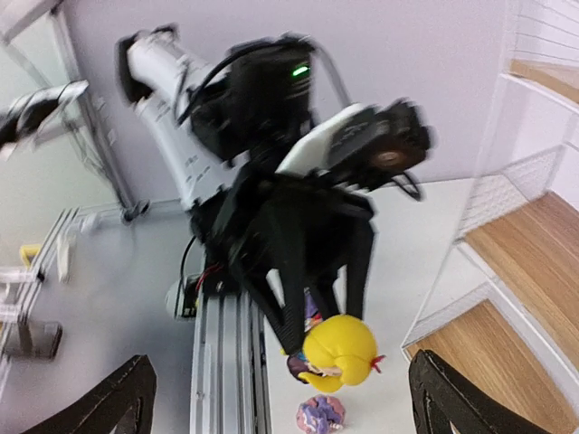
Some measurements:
The camera is separated from the spot at pixel (260, 376) by 0.42 m.
Measured point to point, the spot at pixel (137, 152) and the spot at pixel (260, 376) are 0.54 m apart.
The real-world distance between the spot at pixel (254, 66) and the spot at pixel (331, 14) is approximately 0.41 m.
The depth at the spot at pixel (71, 268) is 0.61 m.
When the spot at pixel (431, 369) and the spot at pixel (331, 14) are compared by distance to the camera, the closer is the spot at pixel (431, 369).
From the lens, the spot at pixel (242, 387) is about 0.40 m away.
From the lens, the spot at pixel (137, 152) is about 0.65 m away.
